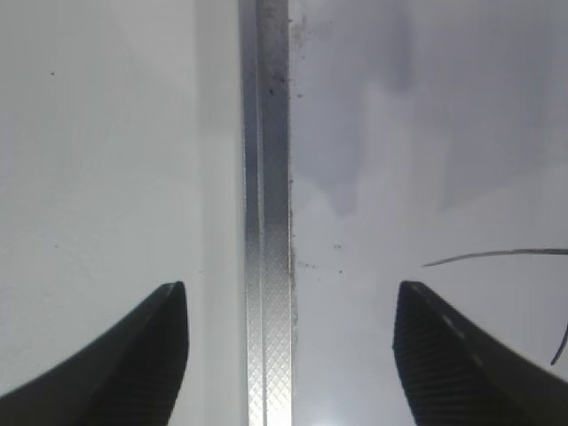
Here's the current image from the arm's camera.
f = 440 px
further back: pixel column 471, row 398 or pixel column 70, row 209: Pixel column 70, row 209.
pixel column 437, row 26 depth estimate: 158 mm.
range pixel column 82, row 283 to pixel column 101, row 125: 58 mm.
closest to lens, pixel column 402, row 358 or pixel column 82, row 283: Pixel column 402, row 358.
